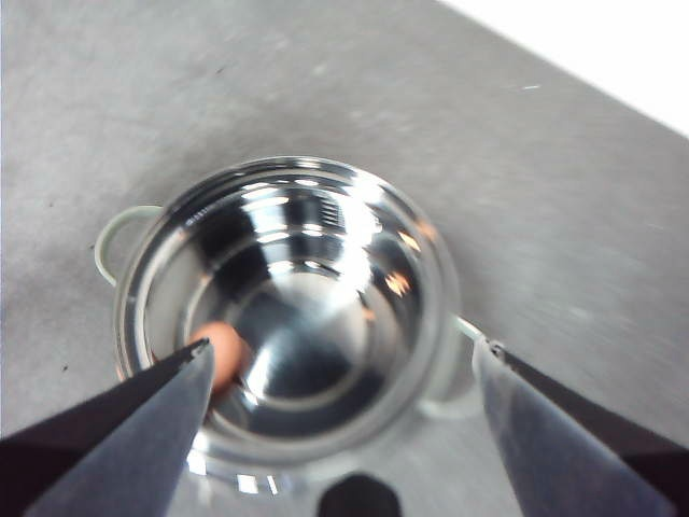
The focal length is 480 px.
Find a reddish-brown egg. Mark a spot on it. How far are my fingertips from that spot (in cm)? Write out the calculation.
Where the fingertips would meet: at (357, 373), depth ≈ 12.3 cm
Reddish-brown egg: at (224, 357), depth ≈ 38.2 cm
Forward = object depth - fingertip depth = 38.2 - 12.3 = 25.9 cm
Right of the fingertips ≈ -10.2 cm
Down from the fingertips ≈ 4.9 cm
Distance = √(forward² + right² + down²) = √(25.9² + (-10.2)² + 4.9²) = 28.3 cm
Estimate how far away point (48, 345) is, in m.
0.45
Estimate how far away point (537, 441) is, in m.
0.10
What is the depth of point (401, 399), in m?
0.32
